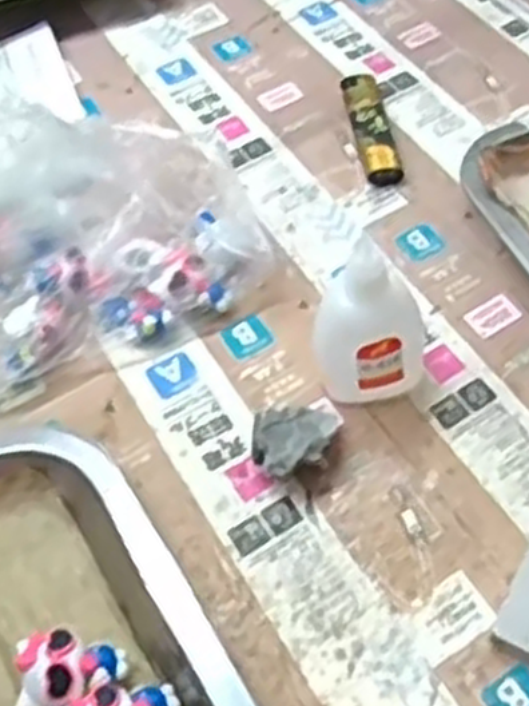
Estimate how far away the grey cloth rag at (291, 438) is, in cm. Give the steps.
Endpoints: (252, 427), (341, 427)
Real span ~ 3.5 cm
Span in pixels = 341 - 252 = 89 px
Focal length ~ 1000 px
Depth = focal length * real span / span in pixels = 1000 * 3.5 / 89 = 39.3 cm
